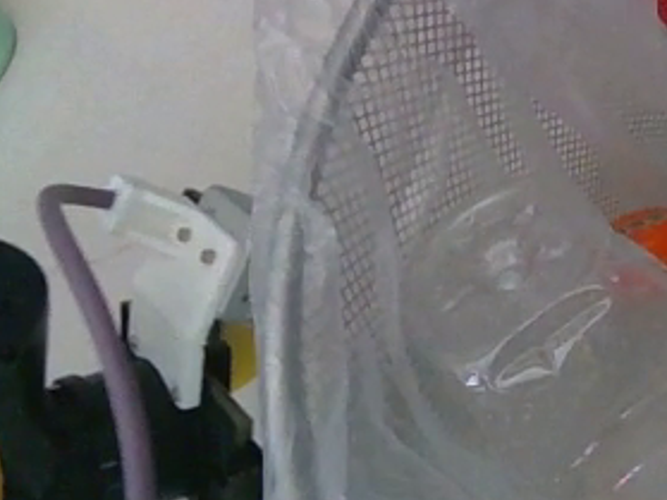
farther from camera (point <3, 197> vs point <187, 383>): point <3, 197>
point <199, 132> or point <331, 460> in front: point <331, 460>
point <410, 431> depth: 19.8 cm
point <479, 281> depth (from camera): 20.2 cm
sensor-to-point <493, 151> distance: 22.7 cm
Euclidean distance point <187, 383> to point <199, 132>: 26.4 cm
